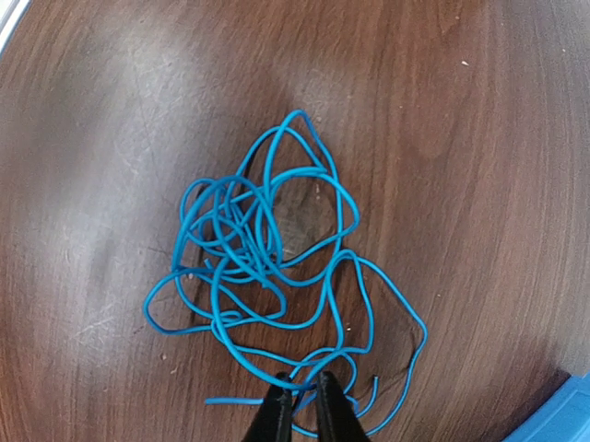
**Question:** What distance separates pixel 339,197 from pixel 477,188, in millimeters? A rough figure will do. Digits only.
**Answer:** 85

**Question:** Which is nearer to the camera, would you say: pixel 477,188 or pixel 123,207?
**Answer:** pixel 123,207

**Question:** depth of pixel 235,125
Use millimeters. A rough figure will do. Digits only.
**Answer:** 138

**Question:** Compute the depth of pixel 261,359 in camera coordinates. Use millimeters. A rough figure will do. Digits only.
**Answer:** 136

**Question:** How far back from the lens is pixel 223,296, in millimeters? A rough figure will do. Digits only.
**Answer:** 134

**Question:** Estimate the distance that separates pixel 326,252 and pixel 223,296. Use millimeters. A rough figure will do. Digits only.
**Answer:** 51

**Question:** Depth of pixel 326,252 from the viewer, in millimeters? A rough figure will do. Digits only.
**Answer:** 142

